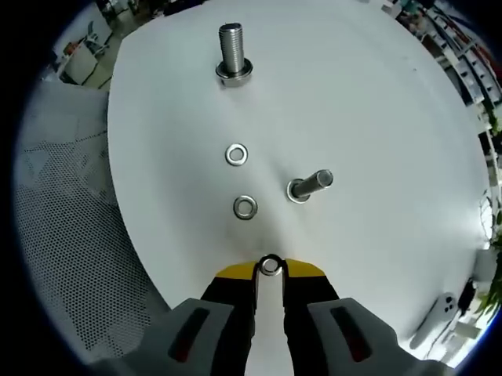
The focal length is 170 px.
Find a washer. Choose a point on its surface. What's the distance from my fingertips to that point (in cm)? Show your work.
Where the fingertips would meet: pixel (277, 255), depth ≈ 12.8 cm
Washer: pixel (236, 146), depth ≈ 13.7 cm
Forward = object depth − fingertip depth = 13.7 − 12.8 = 0.9 cm
Right of the fingertips ≈ -3.4 cm
Down from the fingertips ≈ -9.0 cm
Distance = √(forward² + right² + down²) = √(0.9² + (-3.4)² + (-9.0)²) = 9.7 cm
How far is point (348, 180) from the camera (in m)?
0.139
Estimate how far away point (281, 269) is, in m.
0.124
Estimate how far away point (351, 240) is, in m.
0.132
